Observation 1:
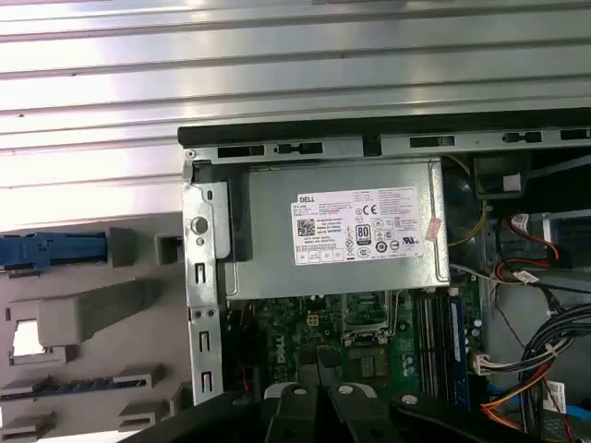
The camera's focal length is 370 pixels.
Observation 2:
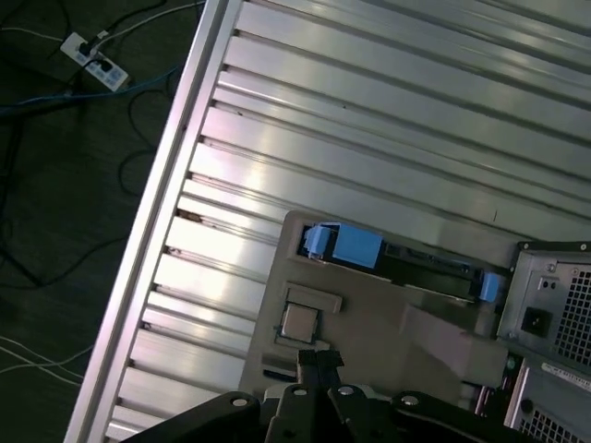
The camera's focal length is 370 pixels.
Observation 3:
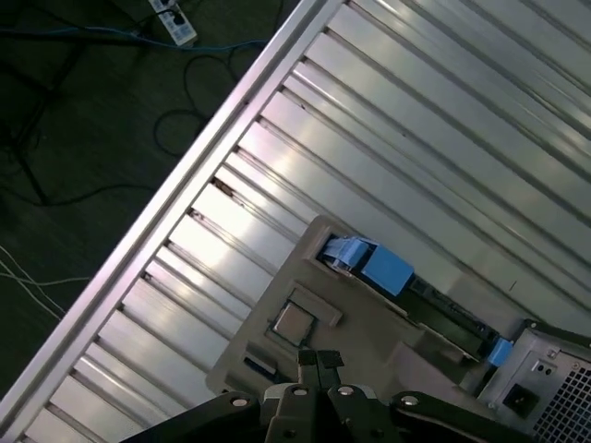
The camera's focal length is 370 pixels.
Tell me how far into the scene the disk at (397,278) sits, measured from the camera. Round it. 0.22 metres
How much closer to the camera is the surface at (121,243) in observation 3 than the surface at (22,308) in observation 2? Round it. 0.80 metres
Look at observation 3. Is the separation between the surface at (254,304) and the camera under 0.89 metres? Yes
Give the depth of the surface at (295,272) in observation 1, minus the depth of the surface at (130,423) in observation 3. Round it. -0.15 metres
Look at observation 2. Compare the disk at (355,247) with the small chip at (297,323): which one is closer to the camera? The disk
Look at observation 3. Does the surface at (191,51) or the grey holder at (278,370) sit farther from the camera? The surface at (191,51)
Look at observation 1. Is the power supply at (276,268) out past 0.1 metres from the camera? Yes
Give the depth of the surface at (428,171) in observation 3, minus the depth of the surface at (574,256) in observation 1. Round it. 0.10 metres
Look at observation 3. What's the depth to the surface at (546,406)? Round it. 0.31 metres
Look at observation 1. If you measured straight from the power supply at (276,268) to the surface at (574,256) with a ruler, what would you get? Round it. 0.24 metres
